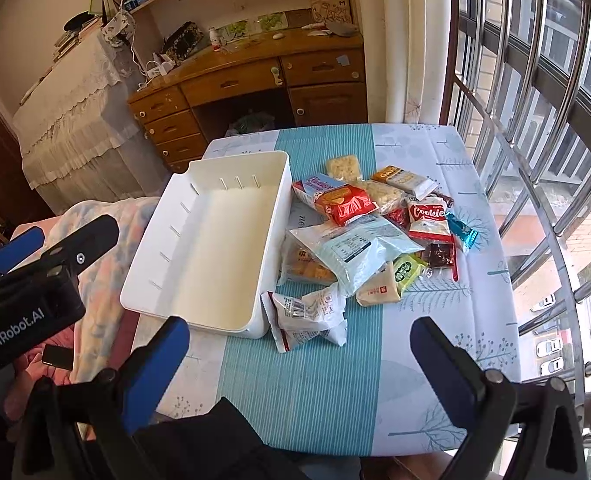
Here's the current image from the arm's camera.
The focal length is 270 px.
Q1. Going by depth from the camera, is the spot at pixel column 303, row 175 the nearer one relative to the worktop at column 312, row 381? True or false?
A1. false

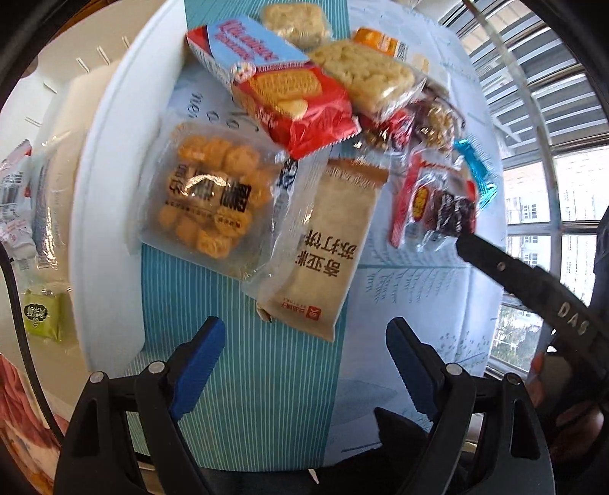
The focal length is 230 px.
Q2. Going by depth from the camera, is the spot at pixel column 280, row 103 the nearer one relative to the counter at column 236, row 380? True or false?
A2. true

